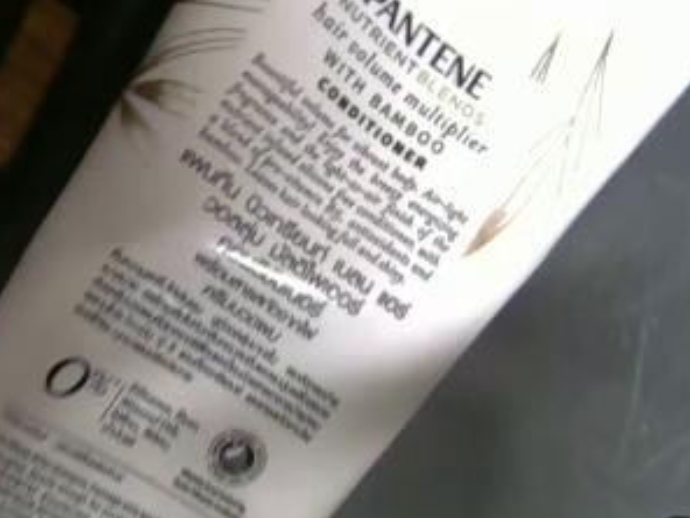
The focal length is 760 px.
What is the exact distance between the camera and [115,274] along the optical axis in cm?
9.3

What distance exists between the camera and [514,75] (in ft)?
0.353

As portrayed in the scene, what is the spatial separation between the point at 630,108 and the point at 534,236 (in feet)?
0.078

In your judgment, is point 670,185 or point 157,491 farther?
point 670,185

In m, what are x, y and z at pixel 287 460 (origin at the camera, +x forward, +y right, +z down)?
(0.100, -0.008, 0.027)

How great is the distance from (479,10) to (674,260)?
5.6cm

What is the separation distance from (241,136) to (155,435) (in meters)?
0.040

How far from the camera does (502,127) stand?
10.7 centimetres

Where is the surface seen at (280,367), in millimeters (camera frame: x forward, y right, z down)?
(99, -9, 14)

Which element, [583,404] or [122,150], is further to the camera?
[583,404]

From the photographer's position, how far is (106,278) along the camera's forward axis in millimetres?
93

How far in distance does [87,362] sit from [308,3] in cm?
5.4

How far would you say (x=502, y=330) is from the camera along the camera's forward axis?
0.135 m

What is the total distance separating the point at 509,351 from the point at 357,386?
0.043 m

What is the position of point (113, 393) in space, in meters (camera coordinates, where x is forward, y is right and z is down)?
(0.094, -0.030, 0.017)

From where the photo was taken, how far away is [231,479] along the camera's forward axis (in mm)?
99

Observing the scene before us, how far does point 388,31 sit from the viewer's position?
102 mm

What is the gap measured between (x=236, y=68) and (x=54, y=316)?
39mm

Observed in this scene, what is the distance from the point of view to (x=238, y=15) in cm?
9.9

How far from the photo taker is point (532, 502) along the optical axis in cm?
13.6

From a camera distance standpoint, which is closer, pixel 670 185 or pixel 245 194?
pixel 245 194
